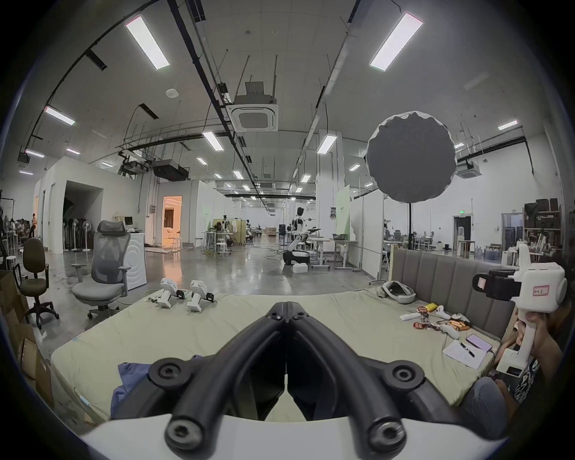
The photo places pixel (267, 225) at a depth of 8.13 meters.
The photo places pixel (394, 254) at a depth of 1.30 meters.
The photo places pixel (163, 356) at a depth of 0.42 meters.
